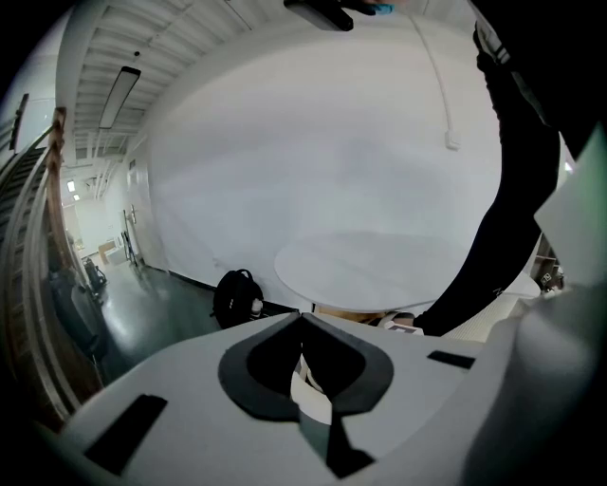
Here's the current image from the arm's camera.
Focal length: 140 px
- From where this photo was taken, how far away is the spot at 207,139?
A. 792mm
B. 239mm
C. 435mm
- A
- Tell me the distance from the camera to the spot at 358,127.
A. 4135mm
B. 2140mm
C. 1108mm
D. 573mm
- D
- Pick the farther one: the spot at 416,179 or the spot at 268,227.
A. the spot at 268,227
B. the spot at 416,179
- A
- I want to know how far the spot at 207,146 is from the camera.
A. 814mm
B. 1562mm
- A
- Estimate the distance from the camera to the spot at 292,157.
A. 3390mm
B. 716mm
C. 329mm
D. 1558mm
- B
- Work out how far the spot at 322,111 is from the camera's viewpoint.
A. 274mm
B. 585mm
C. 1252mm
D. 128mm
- B
